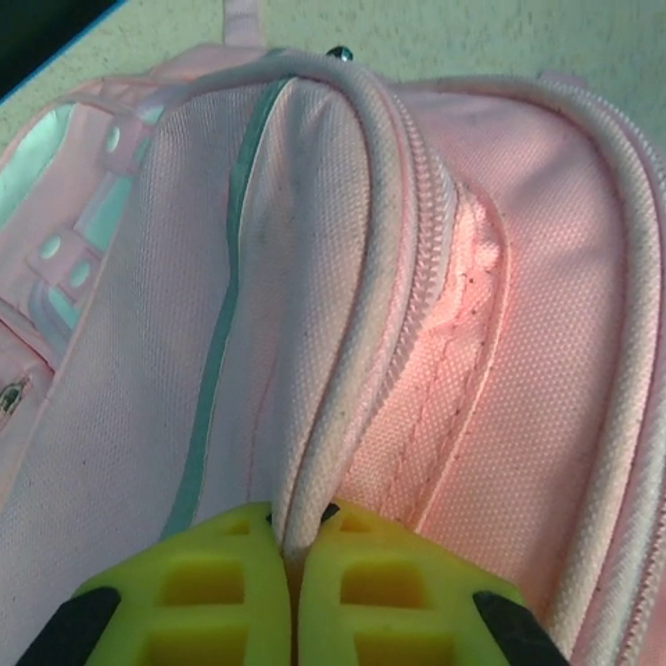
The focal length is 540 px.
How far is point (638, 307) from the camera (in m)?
0.10
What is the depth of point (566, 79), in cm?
32.6
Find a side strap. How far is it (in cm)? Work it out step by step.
Location: (242, 31)
Opposite edges: (224, 23), (260, 23)
Span in pixels = 260 - 224 = 36 px
Physical span: about 2.8 cm
Depth = focal length * physical span / span in pixels = 540 * 2.8 / 36 = 42.0 cm
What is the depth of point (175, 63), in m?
0.39
